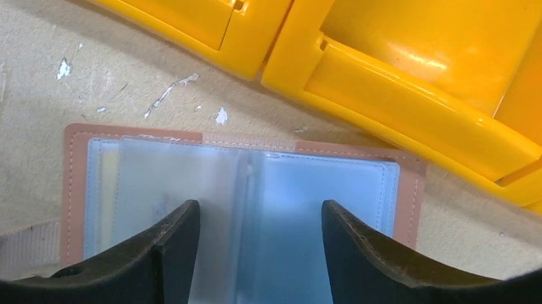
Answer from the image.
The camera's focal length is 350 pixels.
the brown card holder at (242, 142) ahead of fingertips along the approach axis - 29 mm
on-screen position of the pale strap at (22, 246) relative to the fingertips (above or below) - Below
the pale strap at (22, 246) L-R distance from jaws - Left 109 mm
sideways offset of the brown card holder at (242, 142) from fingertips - Left 8 mm
